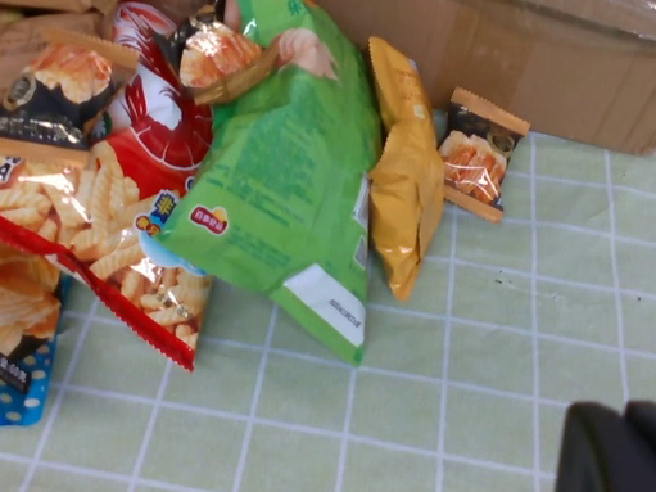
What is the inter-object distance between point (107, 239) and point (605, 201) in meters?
0.304

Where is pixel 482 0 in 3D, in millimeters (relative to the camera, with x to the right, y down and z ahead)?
(87, -138, 445)

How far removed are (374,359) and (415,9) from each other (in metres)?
0.206

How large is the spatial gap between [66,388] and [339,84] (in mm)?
205

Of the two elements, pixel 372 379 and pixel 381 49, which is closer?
pixel 372 379

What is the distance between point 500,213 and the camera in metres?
0.468

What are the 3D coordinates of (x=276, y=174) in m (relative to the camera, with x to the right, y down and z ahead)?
(-0.023, -0.033, 0.355)

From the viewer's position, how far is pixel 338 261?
38.0cm

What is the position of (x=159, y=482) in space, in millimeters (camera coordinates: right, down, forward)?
(-78, 110, 362)

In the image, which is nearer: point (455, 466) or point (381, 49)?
point (455, 466)

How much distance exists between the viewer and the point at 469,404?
0.401 meters

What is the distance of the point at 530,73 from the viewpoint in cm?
47.9

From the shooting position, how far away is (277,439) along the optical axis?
0.379 meters

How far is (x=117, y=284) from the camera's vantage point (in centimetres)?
37.0

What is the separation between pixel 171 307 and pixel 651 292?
0.892ft

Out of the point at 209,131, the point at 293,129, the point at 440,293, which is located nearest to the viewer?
the point at 293,129

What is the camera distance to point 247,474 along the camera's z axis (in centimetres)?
36.8

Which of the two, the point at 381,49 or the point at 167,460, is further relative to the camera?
the point at 381,49

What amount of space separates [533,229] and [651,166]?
10.3cm

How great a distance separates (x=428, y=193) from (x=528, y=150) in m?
0.129

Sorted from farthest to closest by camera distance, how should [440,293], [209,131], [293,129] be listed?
[440,293], [209,131], [293,129]

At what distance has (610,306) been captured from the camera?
44.5 cm

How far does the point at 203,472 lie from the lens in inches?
14.43
